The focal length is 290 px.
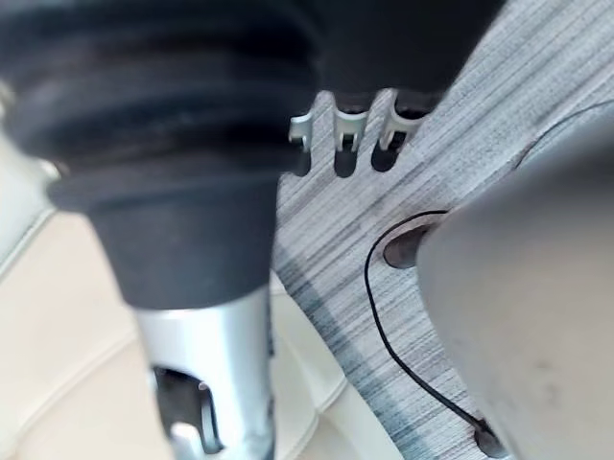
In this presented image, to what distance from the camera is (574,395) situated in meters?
0.083

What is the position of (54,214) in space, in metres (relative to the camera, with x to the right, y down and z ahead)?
(-0.289, -0.032, 0.336)

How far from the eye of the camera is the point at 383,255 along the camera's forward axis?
0.583m

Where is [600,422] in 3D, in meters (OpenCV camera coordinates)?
(0.084, 0.051, 0.076)

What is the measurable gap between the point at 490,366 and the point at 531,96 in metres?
0.621

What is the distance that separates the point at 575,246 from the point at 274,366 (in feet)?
1.038

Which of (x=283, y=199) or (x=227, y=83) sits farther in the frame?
(x=283, y=199)

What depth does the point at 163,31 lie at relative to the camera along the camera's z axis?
3.5 cm

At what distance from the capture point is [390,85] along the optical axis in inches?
2.71

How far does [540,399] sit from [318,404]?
31.8cm

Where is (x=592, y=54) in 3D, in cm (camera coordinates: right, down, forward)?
(52.4, -33.6, 49.0)

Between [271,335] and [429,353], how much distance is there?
579 mm

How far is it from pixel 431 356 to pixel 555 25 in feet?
2.168

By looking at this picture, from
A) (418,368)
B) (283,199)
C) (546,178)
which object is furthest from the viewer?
(283,199)

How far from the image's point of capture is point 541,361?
0.094m

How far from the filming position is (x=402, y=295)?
0.567m

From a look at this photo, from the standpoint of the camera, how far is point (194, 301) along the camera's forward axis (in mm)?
49

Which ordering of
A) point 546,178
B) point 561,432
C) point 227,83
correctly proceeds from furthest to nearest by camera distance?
point 546,178 → point 561,432 → point 227,83

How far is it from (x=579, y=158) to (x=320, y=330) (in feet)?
1.833

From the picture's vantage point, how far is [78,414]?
294 millimetres

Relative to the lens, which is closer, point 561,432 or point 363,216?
point 561,432

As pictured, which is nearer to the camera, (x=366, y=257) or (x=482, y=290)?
(x=482, y=290)

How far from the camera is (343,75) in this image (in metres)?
0.060
